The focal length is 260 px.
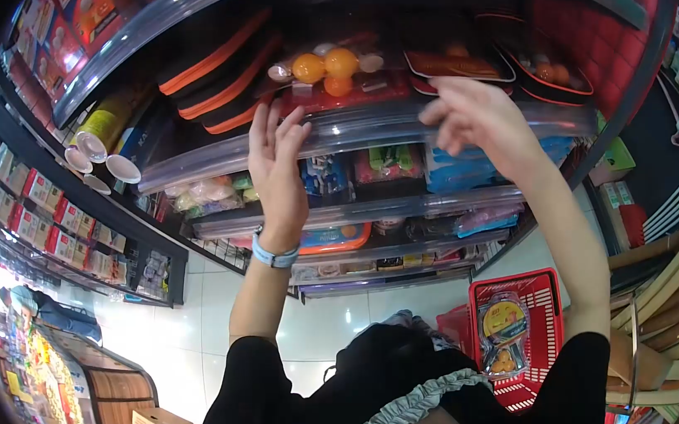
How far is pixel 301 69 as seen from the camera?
277 mm

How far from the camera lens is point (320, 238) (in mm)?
706

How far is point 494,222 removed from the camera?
668 millimetres

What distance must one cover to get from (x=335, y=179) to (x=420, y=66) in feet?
1.055

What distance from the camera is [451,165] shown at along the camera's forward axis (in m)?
0.432

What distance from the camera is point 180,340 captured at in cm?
144.6

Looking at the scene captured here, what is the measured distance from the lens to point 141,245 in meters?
1.316

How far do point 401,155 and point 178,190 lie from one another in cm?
50.4

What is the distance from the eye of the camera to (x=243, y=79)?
0.288m

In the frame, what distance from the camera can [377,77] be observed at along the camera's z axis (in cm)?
31.6

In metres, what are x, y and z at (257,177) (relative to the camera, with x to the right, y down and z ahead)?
(-0.086, -0.036, 0.258)

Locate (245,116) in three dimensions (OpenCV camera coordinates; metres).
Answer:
(-0.135, -0.135, 0.331)

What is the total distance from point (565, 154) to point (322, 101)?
498 millimetres

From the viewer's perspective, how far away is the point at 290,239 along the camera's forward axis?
28.6 cm

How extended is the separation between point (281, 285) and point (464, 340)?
86.4 cm

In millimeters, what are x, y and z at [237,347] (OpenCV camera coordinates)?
(-142, 186, 297)
